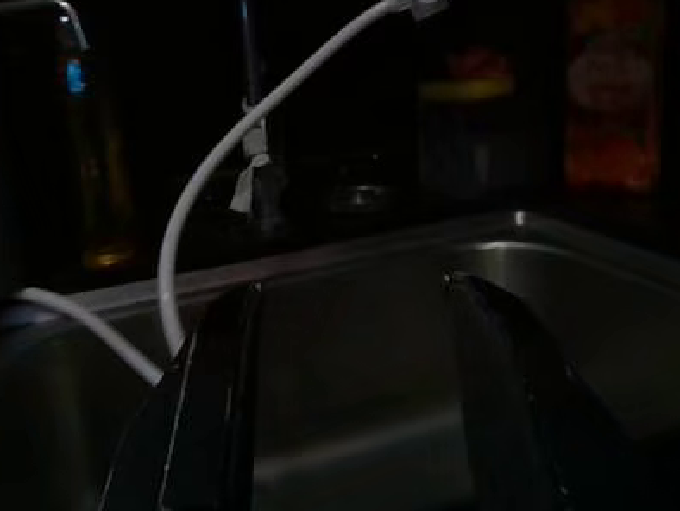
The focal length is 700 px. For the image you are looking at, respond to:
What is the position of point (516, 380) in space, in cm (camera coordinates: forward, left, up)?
(8.1, -2.0, -1.4)

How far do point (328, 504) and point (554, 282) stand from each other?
0.275 metres

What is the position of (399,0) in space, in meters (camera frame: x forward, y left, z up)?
(0.545, -0.047, 0.203)

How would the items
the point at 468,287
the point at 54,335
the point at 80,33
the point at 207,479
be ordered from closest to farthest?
the point at 207,479 → the point at 468,287 → the point at 80,33 → the point at 54,335

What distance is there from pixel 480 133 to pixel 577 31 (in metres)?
0.131

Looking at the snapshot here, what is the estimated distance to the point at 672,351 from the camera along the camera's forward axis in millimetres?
543

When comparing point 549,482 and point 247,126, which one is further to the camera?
point 247,126

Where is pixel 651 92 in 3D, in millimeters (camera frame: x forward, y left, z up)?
(657, -291, 153)

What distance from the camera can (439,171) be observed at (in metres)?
0.728

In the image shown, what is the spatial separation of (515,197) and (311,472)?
0.334 metres

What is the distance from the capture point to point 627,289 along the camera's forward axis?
576 mm

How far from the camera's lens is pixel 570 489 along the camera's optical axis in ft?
0.223

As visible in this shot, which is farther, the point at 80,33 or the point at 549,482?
the point at 80,33

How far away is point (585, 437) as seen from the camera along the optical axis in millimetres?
73

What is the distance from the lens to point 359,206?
0.697 meters

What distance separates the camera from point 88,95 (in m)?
0.559

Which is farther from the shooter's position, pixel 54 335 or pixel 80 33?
pixel 54 335

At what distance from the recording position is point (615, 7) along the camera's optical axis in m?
0.642

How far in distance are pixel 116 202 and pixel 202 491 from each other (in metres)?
0.561

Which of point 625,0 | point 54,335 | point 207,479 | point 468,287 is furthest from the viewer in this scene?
point 625,0

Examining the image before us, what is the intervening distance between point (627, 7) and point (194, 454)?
2.238ft

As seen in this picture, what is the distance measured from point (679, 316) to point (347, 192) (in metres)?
0.322

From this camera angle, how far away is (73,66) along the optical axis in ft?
1.795
